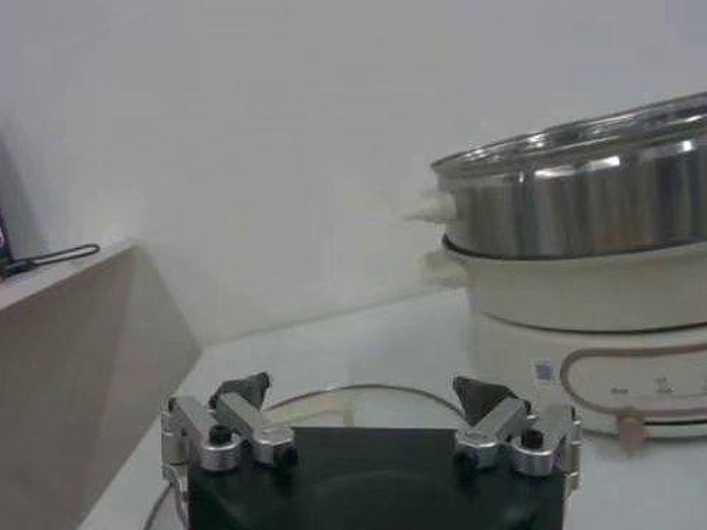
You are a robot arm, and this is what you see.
Operator: Distance of the point at (435,38) relative to the point at (370,306)? Report lengths in inches. Just the number.
Robot: 16.2
Operator: Distance of the point at (284,187) relative to the point at (210,329)? Report lengths in inches. Just the number.
Robot: 10.3
Operator: Distance of the point at (321,236) relative to the point at (239,56)? Report lengths in inches. Just the number.
Robot: 11.5
